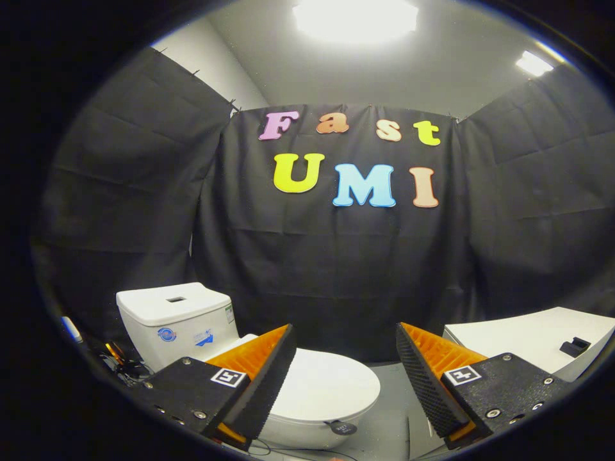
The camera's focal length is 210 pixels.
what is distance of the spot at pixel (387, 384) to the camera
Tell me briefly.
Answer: About 74.4 cm.
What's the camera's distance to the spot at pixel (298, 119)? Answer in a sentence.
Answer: That's 127.4 cm.
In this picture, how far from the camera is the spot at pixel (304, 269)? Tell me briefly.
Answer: 112.8 cm, roughly.
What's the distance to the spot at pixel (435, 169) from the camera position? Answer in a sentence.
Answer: The camera is 108.6 cm from the spot at pixel (435, 169).
